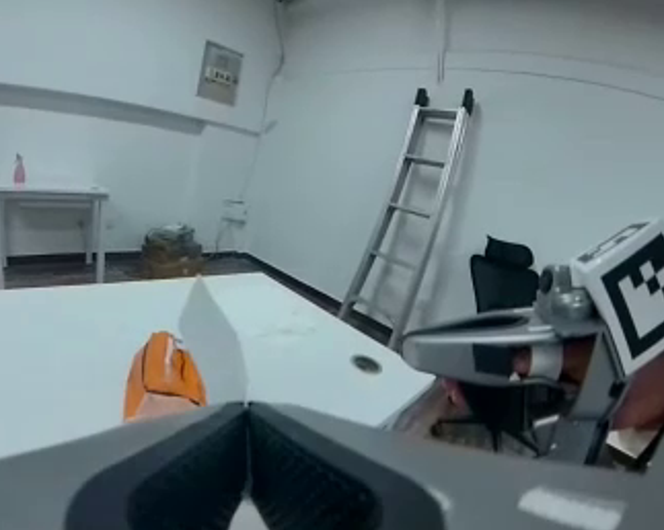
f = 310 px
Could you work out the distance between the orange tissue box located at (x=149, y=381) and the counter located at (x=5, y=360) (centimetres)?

24.3 centimetres

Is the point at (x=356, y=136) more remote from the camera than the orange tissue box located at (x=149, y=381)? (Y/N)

Y

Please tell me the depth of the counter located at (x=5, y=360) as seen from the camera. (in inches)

10.4 inches

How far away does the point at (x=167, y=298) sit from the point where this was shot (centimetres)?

58.0 centimetres

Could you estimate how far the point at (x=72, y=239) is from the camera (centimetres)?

177.9 centimetres

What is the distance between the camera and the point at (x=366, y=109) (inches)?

86.0 inches

